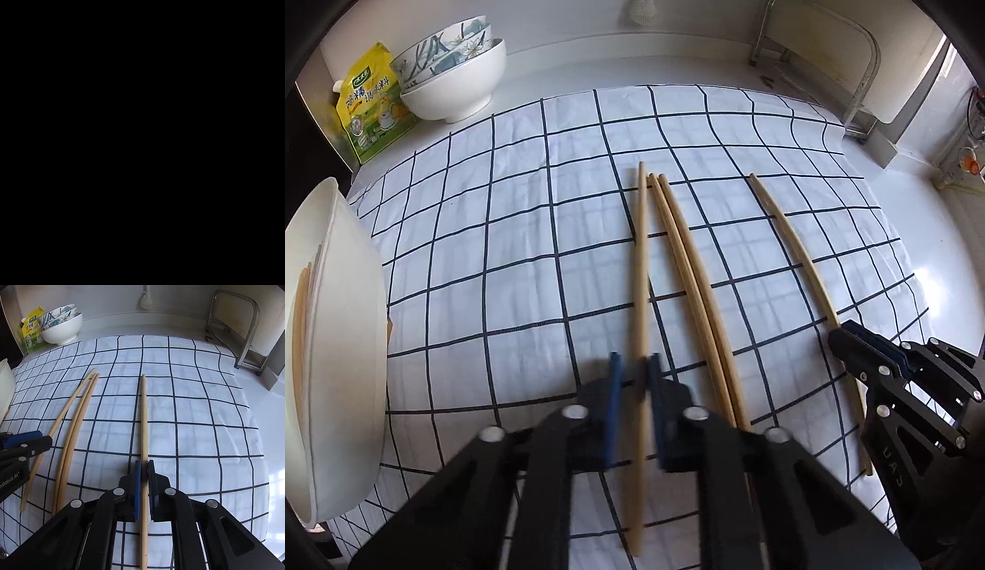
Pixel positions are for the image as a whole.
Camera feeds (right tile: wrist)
Is it the case that the dark grid @ (513, 246) is closer to the camera than the spot at pixel (638, 485)? no
How far from the camera would you say the spot at pixel (677, 356) is? approximately 0.132 m
Is the gap between the camera and the spot at pixel (506, 200) smaller than 0.07 m? no
the depth at the spot at pixel (684, 490)? approximately 0.107 m
How far is the spot at pixel (730, 389) from me, looking through this camera? approximately 0.123 m
What is the distance between the camera and the spot at pixel (514, 317)? approximately 0.136 m
